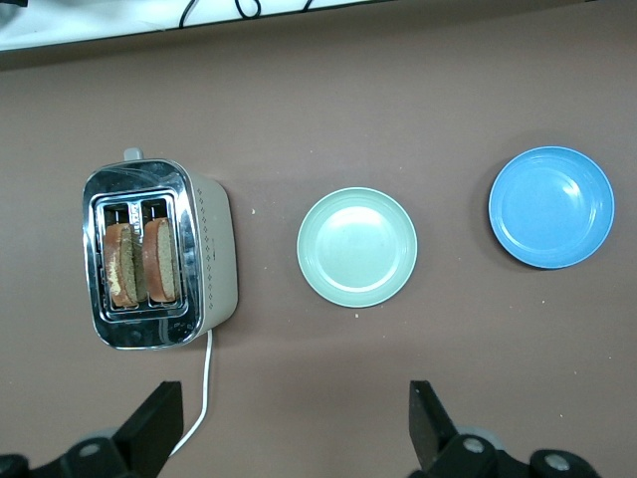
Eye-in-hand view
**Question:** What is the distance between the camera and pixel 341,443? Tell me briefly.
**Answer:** Pixel 341,443 lies at roughly 66 cm from the camera.

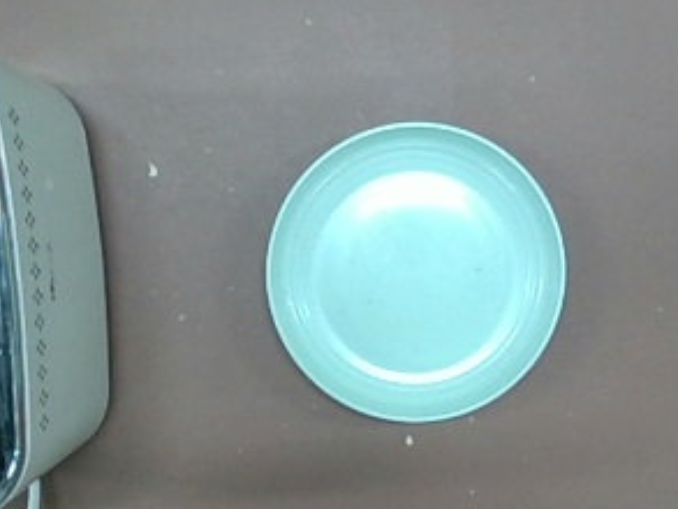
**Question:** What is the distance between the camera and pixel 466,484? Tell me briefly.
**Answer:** Pixel 466,484 lies at roughly 62 cm from the camera.

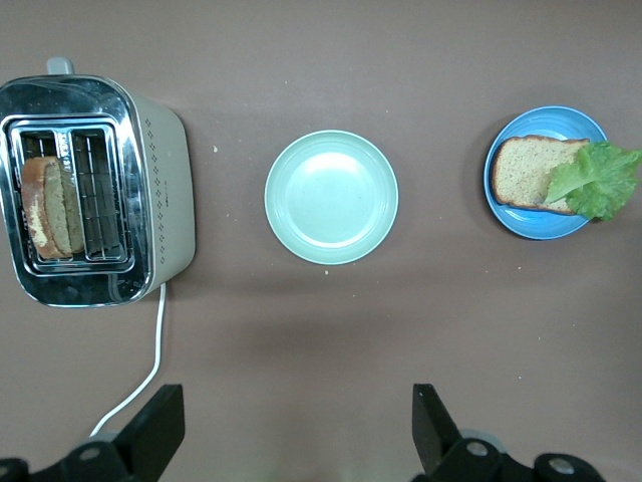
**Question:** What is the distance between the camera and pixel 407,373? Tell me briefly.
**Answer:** Pixel 407,373 lies at roughly 65 cm from the camera.

